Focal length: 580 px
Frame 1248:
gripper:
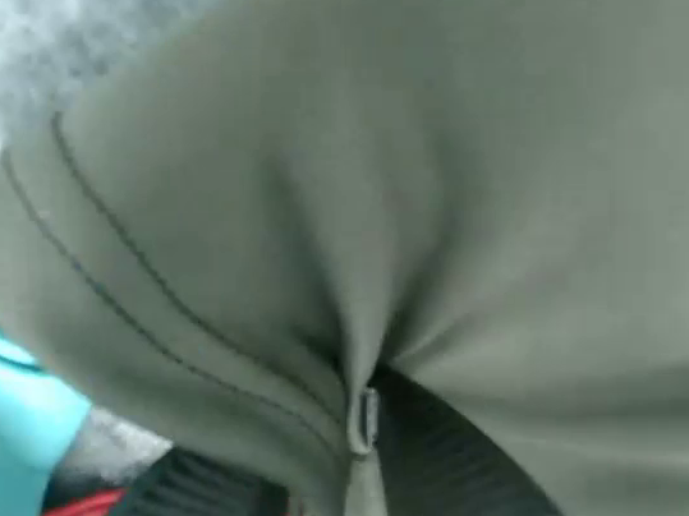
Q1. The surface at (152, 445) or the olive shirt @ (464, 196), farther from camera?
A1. It's the surface at (152, 445).

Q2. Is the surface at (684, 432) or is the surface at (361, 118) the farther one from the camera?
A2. Probably the surface at (684, 432).

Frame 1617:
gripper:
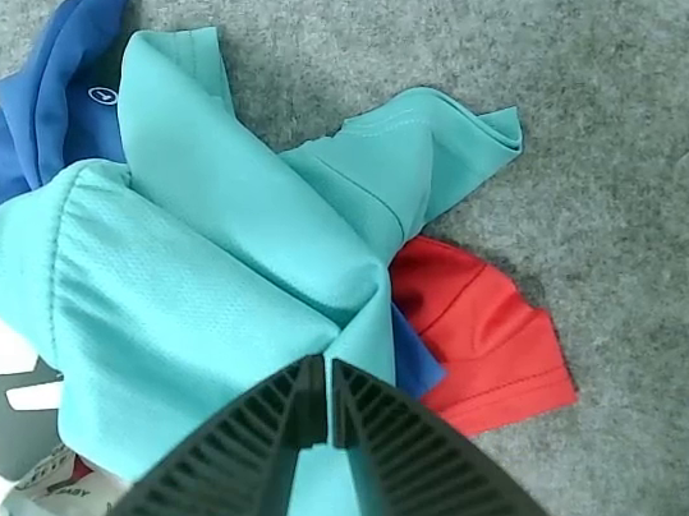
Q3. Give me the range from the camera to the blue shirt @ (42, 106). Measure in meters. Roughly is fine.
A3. Estimated at 0.22 m.

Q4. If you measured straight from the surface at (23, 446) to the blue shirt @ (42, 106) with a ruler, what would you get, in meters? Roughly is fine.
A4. Best guess: 0.13 m.

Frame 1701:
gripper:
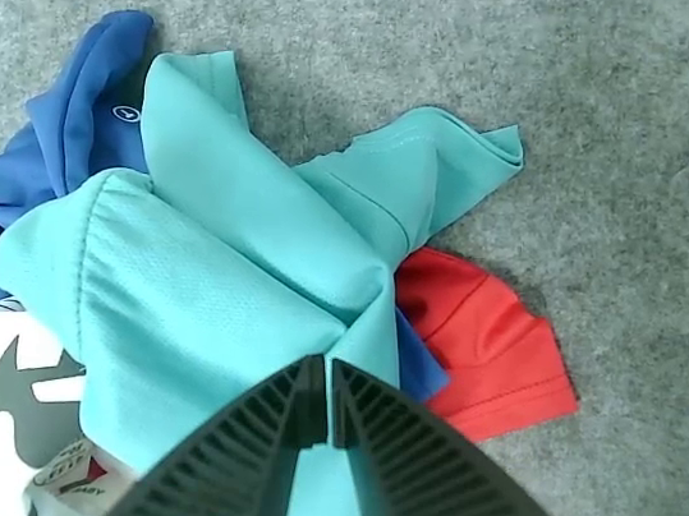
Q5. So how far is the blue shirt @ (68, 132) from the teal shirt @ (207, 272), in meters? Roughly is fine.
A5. Straight line: 0.11 m.

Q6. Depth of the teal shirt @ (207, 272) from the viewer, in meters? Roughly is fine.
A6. Maybe 0.17 m.

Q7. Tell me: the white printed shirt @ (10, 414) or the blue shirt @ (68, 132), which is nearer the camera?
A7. Going with the white printed shirt.

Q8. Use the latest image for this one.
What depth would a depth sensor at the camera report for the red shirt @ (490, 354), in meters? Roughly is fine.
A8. It's 0.25 m away.

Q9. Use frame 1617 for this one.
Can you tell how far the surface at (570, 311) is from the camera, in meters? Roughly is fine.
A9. Estimated at 0.25 m.

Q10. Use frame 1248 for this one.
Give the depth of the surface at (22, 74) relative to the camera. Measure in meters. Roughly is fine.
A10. The camera is 0.08 m from the surface at (22, 74).

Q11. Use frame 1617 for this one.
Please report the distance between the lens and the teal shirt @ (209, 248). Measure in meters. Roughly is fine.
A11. 0.17 m, roughly.

